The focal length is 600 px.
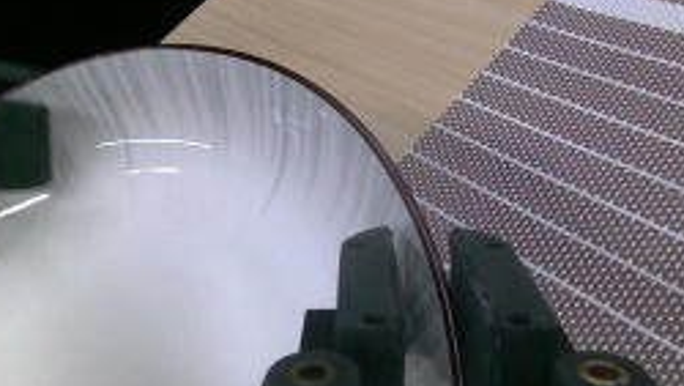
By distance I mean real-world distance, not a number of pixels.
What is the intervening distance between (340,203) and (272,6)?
171mm

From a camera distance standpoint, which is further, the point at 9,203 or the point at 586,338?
the point at 9,203

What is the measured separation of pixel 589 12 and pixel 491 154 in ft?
0.210

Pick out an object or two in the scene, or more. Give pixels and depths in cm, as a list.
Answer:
- plate (132, 327): 17.1 cm

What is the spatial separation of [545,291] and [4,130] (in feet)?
0.450

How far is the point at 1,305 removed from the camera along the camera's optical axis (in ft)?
0.578

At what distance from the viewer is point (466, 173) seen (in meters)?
0.179

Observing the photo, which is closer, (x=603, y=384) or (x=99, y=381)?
(x=603, y=384)

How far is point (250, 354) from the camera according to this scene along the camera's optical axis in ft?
0.525

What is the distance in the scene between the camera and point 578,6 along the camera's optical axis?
203mm

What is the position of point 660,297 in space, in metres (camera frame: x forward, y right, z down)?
(0.134, 0.075, 0.024)

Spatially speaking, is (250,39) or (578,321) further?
(250,39)

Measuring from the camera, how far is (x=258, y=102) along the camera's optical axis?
14.6 centimetres

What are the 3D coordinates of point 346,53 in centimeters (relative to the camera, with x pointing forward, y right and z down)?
(23.9, 0.2, -5.4)

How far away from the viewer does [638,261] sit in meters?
0.142

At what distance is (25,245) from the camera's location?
17.6 cm

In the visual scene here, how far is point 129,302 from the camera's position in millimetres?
174

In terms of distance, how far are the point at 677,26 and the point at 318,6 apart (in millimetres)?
145
